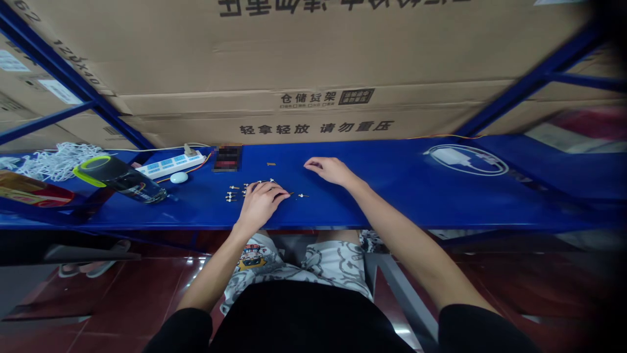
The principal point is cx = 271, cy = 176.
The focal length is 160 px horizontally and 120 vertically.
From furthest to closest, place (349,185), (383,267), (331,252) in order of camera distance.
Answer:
1. (331,252)
2. (383,267)
3. (349,185)

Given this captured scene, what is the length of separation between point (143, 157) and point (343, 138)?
780 millimetres

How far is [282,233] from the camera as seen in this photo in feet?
2.13

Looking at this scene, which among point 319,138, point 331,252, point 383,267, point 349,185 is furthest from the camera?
point 319,138

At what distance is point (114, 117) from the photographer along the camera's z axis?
0.47m

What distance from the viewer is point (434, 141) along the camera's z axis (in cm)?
56.4

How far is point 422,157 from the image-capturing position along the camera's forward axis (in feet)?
2.00

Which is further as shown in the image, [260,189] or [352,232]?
[352,232]

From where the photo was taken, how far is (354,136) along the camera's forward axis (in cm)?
55.0

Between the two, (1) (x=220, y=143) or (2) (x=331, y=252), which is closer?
(2) (x=331, y=252)

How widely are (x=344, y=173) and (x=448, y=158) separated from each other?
1.205 ft

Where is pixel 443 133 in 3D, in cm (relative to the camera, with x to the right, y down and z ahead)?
(60.2, -19.9, 54.2)

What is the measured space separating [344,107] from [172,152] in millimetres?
636

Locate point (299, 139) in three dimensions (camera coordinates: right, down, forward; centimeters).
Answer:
(10.2, -18.0, 56.0)

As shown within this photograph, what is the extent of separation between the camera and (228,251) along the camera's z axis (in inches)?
12.20

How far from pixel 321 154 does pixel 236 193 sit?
0.39 meters

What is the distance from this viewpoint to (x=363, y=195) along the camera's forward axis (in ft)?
1.09

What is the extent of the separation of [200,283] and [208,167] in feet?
1.26

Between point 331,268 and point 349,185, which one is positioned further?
point 331,268

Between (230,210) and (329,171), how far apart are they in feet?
1.05

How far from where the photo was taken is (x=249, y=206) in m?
0.33

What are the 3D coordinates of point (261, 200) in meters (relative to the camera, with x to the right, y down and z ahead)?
(-0.018, 0.065, 0.327)

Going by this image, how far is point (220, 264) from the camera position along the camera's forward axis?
0.30m
